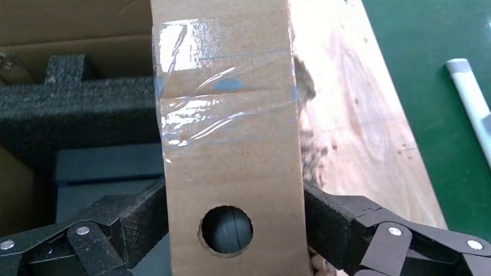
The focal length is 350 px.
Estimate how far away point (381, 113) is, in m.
1.099
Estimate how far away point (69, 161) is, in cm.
42.2
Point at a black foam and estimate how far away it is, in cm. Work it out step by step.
Position in the image: (74, 112)
Edges: (54, 57), (81, 147)
Apparent span = sqrt((81 - 54)**2 + (147 - 57)**2) = 94 px
Actual span ~ 10.3 cm
Distance from the camera = focal length * actual span / apparent span = 350 * 10.3 / 94 = 38.4 cm
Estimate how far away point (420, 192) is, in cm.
103.6
